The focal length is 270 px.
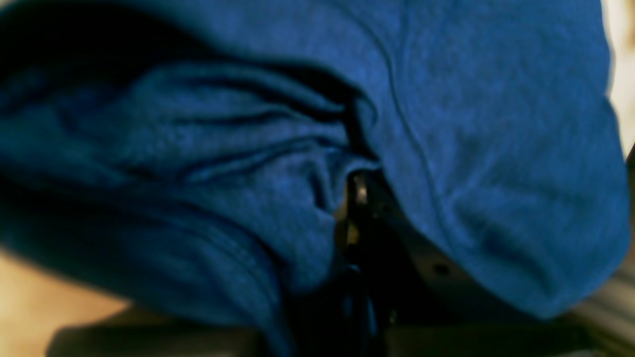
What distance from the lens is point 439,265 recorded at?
0.063 meters

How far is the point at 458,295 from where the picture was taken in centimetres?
5.5

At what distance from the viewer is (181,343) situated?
0.123ft
